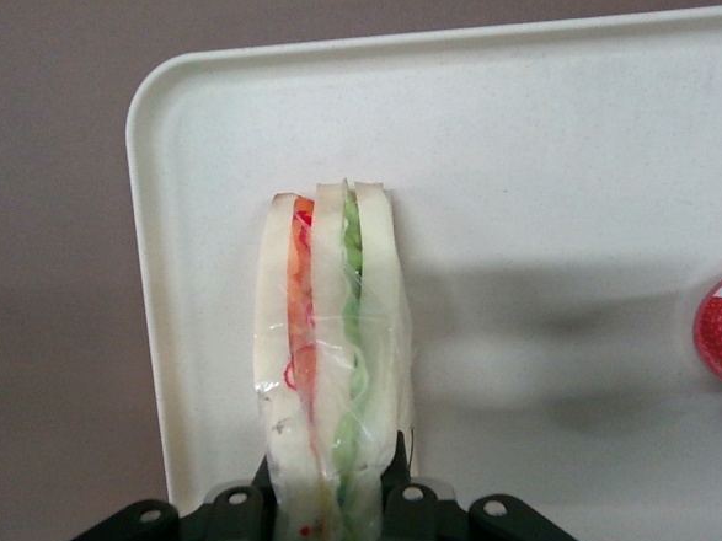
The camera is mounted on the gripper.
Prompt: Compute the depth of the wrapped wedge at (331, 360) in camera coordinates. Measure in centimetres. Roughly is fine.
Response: About 12 centimetres.

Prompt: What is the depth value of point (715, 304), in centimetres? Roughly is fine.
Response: About 18 centimetres.

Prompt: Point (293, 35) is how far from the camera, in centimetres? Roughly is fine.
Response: About 20 centimetres.

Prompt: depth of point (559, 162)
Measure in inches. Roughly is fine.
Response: About 7 inches.

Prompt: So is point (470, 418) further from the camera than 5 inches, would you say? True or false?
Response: True.

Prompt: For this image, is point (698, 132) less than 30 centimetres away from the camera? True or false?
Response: True.

